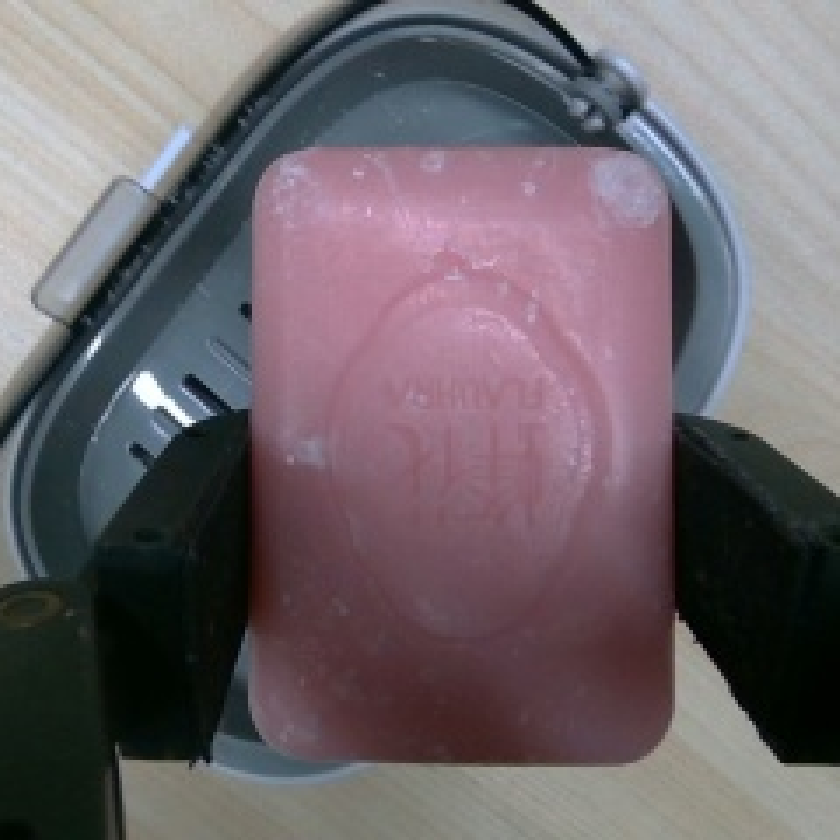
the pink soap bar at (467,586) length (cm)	7.1
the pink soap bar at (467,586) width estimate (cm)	4.9
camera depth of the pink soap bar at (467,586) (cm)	8.7
